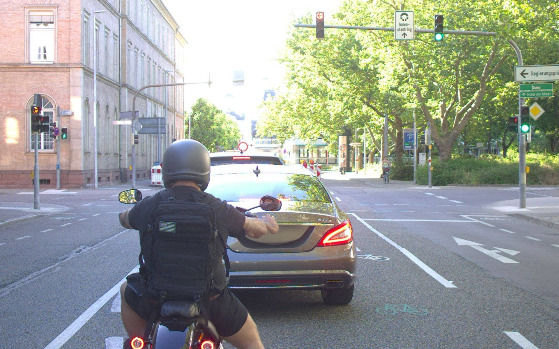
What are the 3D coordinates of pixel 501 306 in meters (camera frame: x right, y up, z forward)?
(2.33, -1.41, 10.40)

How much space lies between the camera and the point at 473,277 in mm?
12898

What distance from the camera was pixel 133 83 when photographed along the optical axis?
60.7 metres

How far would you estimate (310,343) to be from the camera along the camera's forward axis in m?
8.12

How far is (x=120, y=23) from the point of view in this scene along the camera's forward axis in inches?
2257

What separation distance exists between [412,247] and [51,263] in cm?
610

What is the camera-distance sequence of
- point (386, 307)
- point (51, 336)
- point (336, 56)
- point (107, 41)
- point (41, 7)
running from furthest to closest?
point (336, 56)
point (107, 41)
point (41, 7)
point (386, 307)
point (51, 336)

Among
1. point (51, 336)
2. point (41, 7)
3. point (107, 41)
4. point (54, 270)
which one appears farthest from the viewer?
point (107, 41)

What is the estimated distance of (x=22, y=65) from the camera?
4819 centimetres

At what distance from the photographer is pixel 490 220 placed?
25.0 metres

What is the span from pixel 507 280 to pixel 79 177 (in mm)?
37722

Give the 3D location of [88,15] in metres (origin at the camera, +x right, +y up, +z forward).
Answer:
(-9.17, 7.48, 48.25)

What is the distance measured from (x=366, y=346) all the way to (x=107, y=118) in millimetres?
46942

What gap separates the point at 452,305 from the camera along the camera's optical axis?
34.3 ft

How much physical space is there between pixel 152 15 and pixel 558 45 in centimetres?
3087

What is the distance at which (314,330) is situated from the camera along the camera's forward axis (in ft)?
29.1

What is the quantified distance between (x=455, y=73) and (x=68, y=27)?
64.4 feet

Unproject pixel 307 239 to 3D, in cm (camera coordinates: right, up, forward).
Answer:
(27, -63, 918)

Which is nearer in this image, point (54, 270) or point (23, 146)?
point (54, 270)

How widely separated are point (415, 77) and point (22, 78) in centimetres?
2212

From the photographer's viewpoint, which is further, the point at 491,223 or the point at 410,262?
the point at 491,223

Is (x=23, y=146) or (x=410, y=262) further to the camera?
(x=23, y=146)

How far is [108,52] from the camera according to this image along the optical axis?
177 ft
